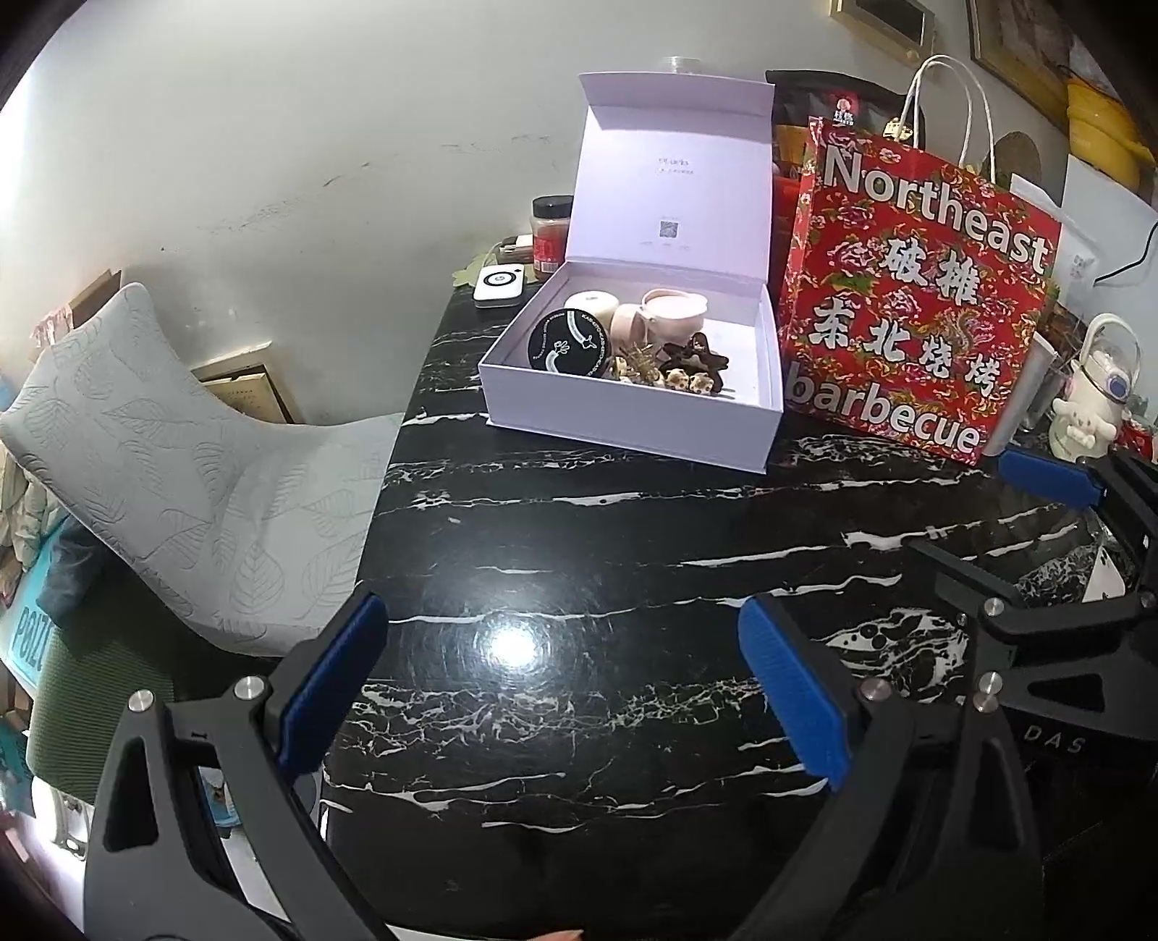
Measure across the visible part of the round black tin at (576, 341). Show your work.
Physical size ≈ 6.7 cm
Endpoints: (530, 336), (611, 346)
Apparent size = √((611 − 530)² + (346 − 336)²) = 82 px
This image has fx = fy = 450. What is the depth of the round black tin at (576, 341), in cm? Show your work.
Distance from the camera = focal length × physical size / apparent size = 450 × 6.7 / 82 = 36.8 cm
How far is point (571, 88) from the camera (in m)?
0.463
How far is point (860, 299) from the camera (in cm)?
27.2
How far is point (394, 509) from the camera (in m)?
0.307
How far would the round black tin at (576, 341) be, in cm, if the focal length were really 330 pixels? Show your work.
Distance from the camera = focal length × physical size / apparent size = 330 × 6.7 / 82 = 27.0 cm
